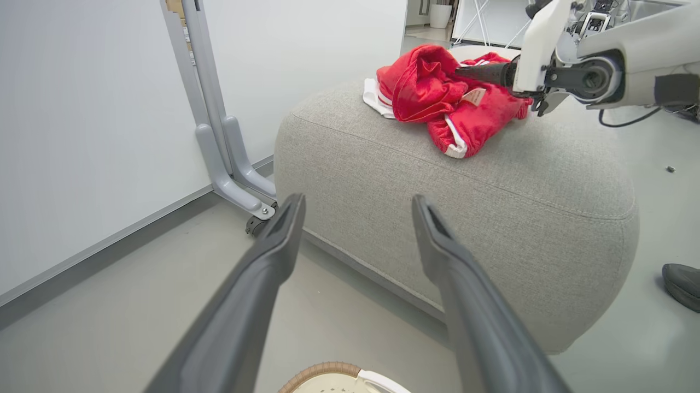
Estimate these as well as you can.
What is the depth separation between the spot at (512, 272) and the spot at (114, 72), the farther of the two? A rough figure will do. Spell it out. Fourteen centimetres
80 centimetres — is the spot at (550, 125) closer than that to the camera? Yes
Depth estimate for the spot at (290, 375), please. A rough figure will do. Spell it out. Forty-two centimetres
If you measured straight from the spot at (114, 72) to the spot at (212, 106) with a ruler, what would you get? A rough figure will do. Spell it out. Twenty centimetres
Let me know the depth of the spot at (212, 106). A rough figure will do. Spell it out. Sixty-two centimetres
Range to the spot at (605, 144)? A rough figure will do. Spell it out. Thirty-six centimetres
